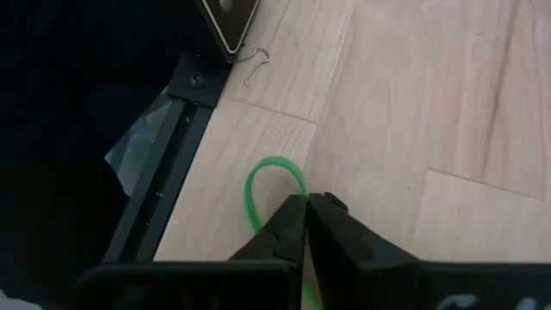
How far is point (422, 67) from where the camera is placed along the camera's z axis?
0.377 ft

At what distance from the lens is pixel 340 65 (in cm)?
11.7

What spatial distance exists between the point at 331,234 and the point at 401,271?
3.3 centimetres

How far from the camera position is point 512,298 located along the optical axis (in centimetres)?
3.5

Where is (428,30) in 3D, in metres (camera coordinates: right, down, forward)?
(0.064, -0.053, 0.117)

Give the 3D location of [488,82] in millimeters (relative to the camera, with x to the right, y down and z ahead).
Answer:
(86, -30, 112)

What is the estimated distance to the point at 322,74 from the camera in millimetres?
117

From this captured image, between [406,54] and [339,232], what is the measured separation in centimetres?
8.6

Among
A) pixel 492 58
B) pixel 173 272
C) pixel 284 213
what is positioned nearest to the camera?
pixel 173 272

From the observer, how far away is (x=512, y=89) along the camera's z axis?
0.111 metres

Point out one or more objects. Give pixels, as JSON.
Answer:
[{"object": "small metal clip", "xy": [256, 63]}]

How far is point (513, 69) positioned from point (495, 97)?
0.047 feet

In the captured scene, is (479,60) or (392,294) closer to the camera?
(392,294)

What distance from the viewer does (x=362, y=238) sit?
6.8 cm

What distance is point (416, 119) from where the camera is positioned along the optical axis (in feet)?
0.368

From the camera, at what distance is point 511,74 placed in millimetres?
112

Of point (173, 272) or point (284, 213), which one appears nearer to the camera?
point (173, 272)

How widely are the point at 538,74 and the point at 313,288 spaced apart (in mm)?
123
